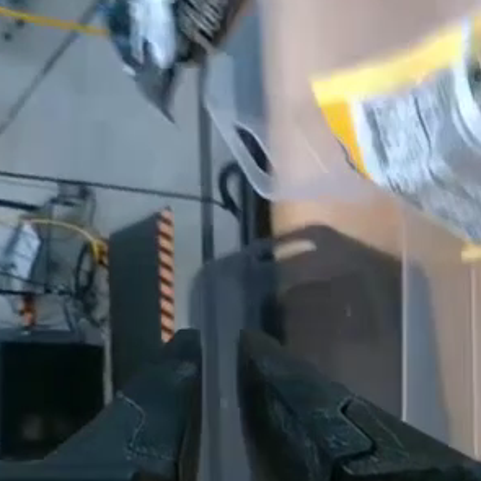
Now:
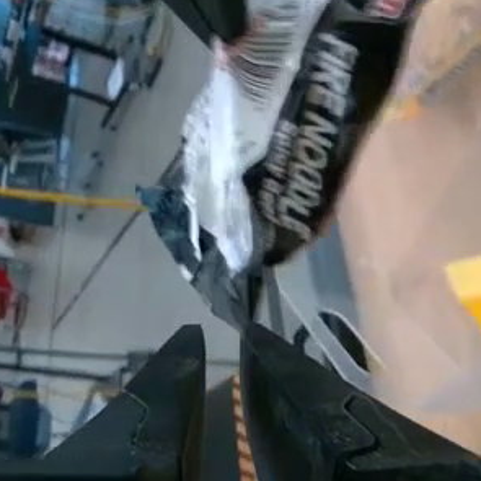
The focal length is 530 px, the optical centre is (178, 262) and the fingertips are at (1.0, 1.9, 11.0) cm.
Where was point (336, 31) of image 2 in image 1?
out of view
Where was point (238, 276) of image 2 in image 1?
[163, 73]
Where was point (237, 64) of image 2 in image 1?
out of view
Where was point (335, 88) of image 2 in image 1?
out of view
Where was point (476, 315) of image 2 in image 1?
[326, 115]
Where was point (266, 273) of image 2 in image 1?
[179, 68]
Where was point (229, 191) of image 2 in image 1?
[163, 10]
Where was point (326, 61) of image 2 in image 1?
out of view
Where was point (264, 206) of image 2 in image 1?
[185, 26]
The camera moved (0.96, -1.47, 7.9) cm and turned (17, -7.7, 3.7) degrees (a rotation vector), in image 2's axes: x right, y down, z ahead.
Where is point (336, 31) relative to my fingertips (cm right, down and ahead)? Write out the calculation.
In image 1: out of view, so can't triangulate
Depth by eye ≈ 12.6 cm
Right of the camera = (x - centre x) * depth / focal length = (336 - 178) * 12.6 / 530 = 3.8 cm
Down from the camera = (y - centre y) * depth / focal length = (31 - 262) * 12.6 / 530 = -5.5 cm
Offset = (right, down, depth) - fingertips = (3.8, -5.5, 12.6) - (1.0, 1.9, 11.0) = (2.8, -7.4, 1.6) cm
Between the fingers? no
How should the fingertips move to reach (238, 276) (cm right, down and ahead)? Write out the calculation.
In image 1: (163, 73)
Lens distortion: small
Corrected for the turn = (163, 73) rotated by (-17, 7.7, -3.7) degrees = (227, 236)
Parallax in y = 236 - 276 = -40 px
Pixels from centre = 236 - 262 = -26 px
Depth = (focal length * move down - pixels from centre * move ahead) / parallax = (530 * (-1.47) - (-26) * 7.9) / (-40) = (-779.1 - (-205.4)) / (-40) = -573.7 / (-40) = 14.3 cm
Right of the camera = (x - centre x) * depth / focal length = (238 - 178) * 14.3 / 530 = 1.6 cm
Down from the camera = (y - centre y) * depth / focal length = (276 - 262) * 14.3 / 530 = 0.4 cm
Offset = (right, down, depth) - fingertips = (1.6, 0.4, 14.3) - (1.0, 1.9, 11.0) = (0.6, -1.5, 3.3) cm
Between the fingers? no
